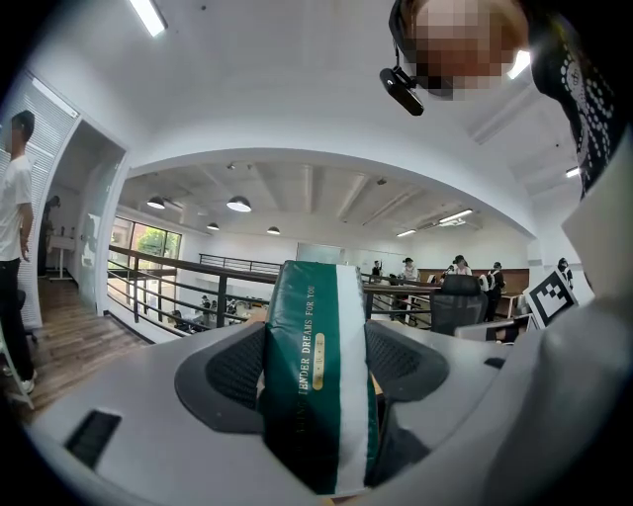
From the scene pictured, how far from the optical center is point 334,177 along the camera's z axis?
4241mm

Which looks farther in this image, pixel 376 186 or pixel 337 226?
pixel 337 226

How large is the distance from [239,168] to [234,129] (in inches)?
119.68

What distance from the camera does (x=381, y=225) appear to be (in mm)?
6964

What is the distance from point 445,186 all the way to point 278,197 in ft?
17.95

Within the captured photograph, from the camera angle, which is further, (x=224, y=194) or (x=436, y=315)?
(x=224, y=194)

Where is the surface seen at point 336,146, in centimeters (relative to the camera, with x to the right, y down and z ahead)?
(20.9, -101.1, 127.1)

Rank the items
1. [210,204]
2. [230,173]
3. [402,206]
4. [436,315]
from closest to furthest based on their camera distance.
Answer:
[436,315] < [230,173] < [402,206] < [210,204]

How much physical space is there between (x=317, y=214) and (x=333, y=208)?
38.69 inches

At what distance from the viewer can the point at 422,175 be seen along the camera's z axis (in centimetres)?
129.8

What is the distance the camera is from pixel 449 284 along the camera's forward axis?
3.288ft

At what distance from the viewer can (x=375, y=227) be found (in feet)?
22.99

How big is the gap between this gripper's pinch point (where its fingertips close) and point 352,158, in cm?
156.1

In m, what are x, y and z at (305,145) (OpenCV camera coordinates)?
(-0.097, -1.007, 1.255)

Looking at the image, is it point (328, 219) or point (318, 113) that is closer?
point (318, 113)

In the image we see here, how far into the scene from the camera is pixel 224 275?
1.16 metres

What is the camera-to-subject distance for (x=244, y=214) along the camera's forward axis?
6.58 m

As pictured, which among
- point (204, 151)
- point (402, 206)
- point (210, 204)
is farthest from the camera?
point (210, 204)

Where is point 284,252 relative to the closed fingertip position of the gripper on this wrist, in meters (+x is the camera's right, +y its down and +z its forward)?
(-1.469, 0.048, 6.823)

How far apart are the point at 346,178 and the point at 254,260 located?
17.239 feet

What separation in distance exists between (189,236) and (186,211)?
222.6 centimetres

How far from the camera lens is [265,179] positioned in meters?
4.47

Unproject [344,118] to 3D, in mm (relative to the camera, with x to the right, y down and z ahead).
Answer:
(330, -1491, 1331)

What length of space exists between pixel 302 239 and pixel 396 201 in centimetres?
434.5

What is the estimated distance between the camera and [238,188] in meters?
4.92

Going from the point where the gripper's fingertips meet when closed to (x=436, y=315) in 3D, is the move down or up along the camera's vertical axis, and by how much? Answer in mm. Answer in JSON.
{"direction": "down", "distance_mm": 499}

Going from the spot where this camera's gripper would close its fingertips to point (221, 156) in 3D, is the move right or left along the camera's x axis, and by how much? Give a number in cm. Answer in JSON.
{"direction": "left", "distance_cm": 104.7}
